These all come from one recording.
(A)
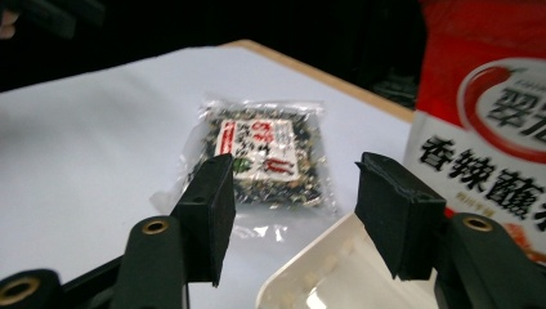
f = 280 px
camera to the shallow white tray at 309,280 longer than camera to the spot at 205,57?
No.

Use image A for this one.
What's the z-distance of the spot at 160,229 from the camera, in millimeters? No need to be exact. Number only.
66

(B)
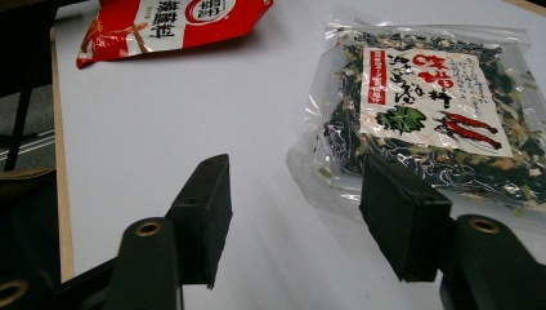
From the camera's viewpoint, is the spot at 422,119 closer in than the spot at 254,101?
Yes.

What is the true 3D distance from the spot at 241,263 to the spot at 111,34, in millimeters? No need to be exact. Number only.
279

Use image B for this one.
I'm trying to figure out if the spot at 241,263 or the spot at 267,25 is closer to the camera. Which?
spot at 241,263

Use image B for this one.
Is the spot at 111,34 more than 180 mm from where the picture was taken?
Yes.

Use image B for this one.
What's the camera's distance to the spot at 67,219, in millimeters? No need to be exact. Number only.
189

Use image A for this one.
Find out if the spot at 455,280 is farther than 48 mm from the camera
Yes.

